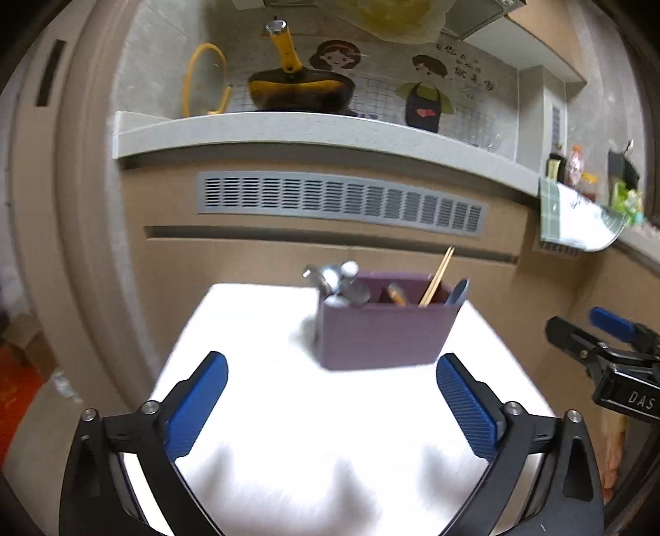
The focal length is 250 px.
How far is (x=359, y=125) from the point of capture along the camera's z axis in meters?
0.365

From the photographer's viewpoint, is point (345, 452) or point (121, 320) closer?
point (345, 452)

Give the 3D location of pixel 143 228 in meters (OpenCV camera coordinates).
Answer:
(-0.404, -0.109, 0.431)

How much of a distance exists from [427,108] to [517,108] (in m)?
0.549

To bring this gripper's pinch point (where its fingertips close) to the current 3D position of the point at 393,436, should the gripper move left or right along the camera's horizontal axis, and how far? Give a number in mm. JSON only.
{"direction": "right", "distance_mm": 68}

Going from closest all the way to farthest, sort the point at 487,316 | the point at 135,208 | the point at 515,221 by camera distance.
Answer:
the point at 135,208, the point at 515,221, the point at 487,316

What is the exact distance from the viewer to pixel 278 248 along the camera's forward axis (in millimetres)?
478

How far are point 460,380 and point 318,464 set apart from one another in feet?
0.617

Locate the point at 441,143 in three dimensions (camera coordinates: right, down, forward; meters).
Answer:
(0.199, -0.243, 0.380)

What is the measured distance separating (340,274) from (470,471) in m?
0.289

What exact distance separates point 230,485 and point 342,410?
0.150 meters

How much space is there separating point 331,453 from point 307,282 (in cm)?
34.8

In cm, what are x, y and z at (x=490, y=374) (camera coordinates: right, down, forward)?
(24.7, 14.9, 31.6)

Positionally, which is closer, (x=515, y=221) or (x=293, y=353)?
(x=293, y=353)

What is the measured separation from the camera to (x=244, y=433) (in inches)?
8.47

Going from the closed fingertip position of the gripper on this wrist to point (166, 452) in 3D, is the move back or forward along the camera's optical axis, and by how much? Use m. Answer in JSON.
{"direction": "back", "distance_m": 0.084}

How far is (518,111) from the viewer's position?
79.4cm

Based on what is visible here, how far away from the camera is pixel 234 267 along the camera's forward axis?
1.594 ft

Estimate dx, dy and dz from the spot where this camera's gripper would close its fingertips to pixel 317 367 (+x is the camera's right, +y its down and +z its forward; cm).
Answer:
(-1.7, 8.3, 18.9)

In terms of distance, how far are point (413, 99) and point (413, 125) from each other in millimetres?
119

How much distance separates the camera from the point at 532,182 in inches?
16.02

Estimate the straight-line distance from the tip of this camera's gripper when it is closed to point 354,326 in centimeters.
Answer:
15.6

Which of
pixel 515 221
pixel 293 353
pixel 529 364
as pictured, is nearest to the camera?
pixel 293 353

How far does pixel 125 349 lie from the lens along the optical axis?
0.431 m

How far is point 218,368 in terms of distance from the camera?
9.9 cm

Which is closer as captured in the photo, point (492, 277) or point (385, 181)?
point (385, 181)

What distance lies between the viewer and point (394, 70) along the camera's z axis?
753mm
